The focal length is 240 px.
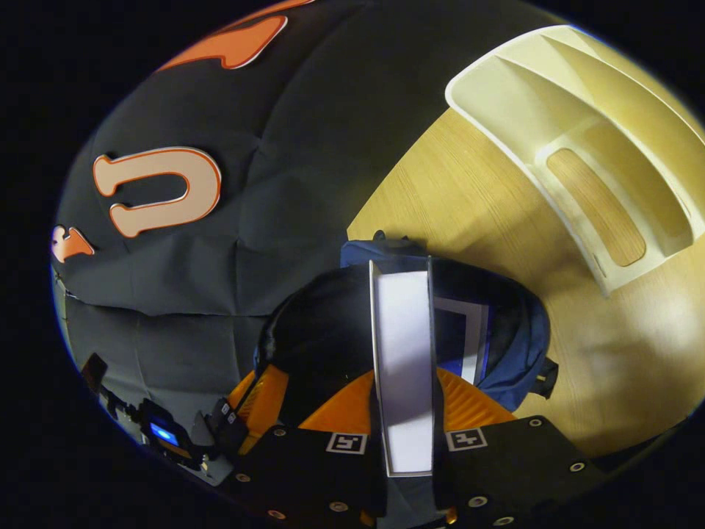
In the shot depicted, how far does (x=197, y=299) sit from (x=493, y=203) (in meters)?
0.921

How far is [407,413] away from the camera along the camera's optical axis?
106 millimetres

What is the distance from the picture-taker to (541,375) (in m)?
0.203

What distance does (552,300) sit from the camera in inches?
8.66

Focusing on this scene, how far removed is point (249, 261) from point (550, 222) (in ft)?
2.378

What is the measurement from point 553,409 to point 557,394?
0.033 meters

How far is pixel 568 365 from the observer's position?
7.17 inches

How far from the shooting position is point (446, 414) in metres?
0.076

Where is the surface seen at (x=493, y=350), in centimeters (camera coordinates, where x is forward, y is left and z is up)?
(24.7, -18.0, -12.9)

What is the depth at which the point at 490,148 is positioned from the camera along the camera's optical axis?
0.980 feet

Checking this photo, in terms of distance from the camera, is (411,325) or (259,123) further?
(259,123)

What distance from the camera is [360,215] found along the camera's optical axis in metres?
0.655

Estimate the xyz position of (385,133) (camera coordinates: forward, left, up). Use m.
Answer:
(0.426, -0.057, 0.317)

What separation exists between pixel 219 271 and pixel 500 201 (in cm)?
74.5

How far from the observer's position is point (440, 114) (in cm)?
38.1

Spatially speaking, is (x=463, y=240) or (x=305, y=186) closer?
(x=463, y=240)

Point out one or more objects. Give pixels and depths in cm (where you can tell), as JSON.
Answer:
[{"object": "book", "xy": [402, 360], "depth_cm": 11.8}, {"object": "schoolbag", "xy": [512, 345], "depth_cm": 22.3}, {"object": "bookshelf", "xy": [584, 125]}]

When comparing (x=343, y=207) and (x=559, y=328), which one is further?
(x=343, y=207)
